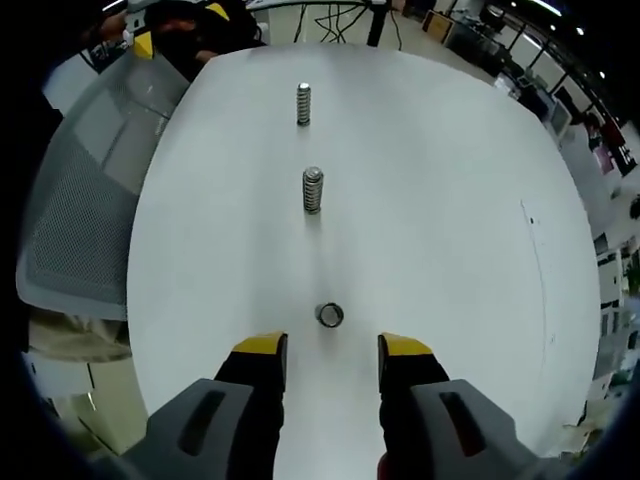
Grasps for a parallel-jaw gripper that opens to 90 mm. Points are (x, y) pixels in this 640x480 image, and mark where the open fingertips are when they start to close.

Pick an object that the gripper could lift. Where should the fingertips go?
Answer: [[291, 108], [315, 107]]

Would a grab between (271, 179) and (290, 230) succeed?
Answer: No

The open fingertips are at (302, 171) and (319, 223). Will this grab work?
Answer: Yes

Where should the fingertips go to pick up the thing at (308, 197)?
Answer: [[299, 184], [324, 205]]

